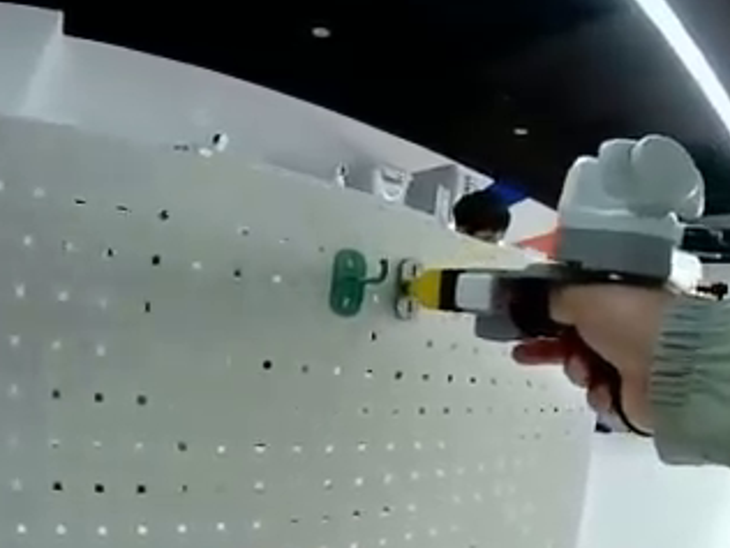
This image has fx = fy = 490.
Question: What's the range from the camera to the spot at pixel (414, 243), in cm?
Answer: Around 35.8 cm.

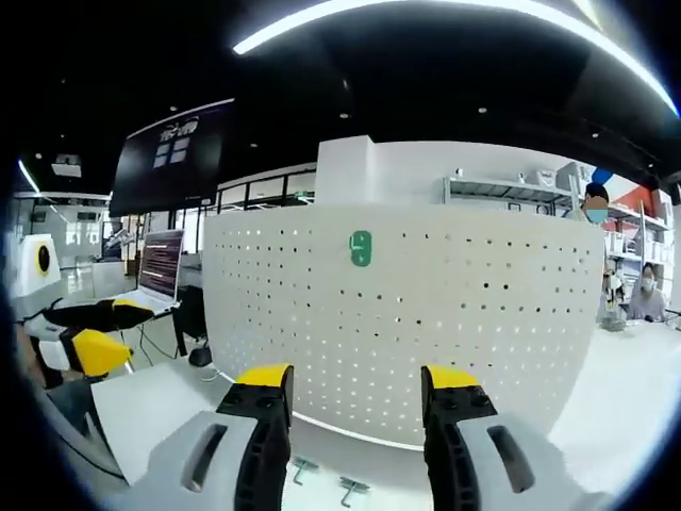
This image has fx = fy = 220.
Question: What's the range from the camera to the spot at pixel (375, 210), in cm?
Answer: Around 27.0 cm.

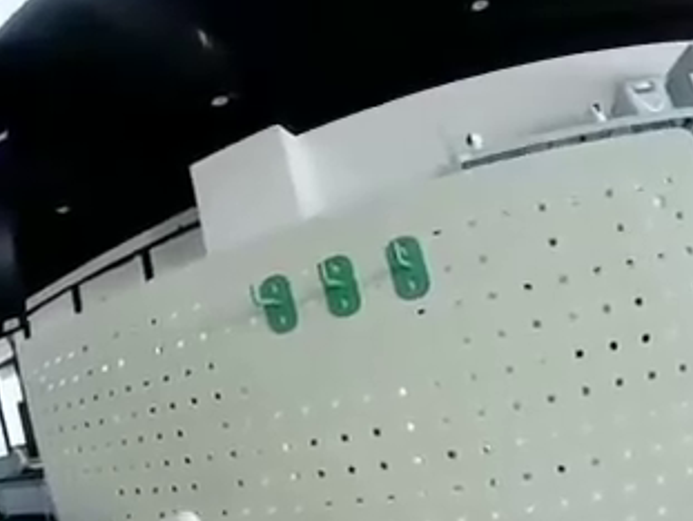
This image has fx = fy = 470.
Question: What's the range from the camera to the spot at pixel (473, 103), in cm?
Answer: Around 282.0 cm.

